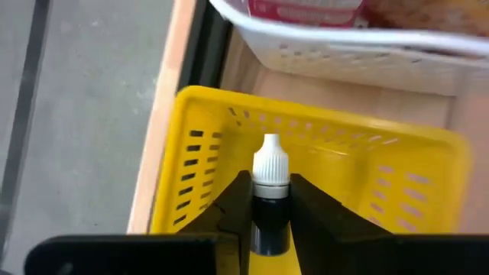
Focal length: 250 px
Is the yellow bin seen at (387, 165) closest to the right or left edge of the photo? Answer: right
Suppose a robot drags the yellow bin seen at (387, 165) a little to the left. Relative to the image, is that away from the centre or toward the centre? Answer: toward the centre
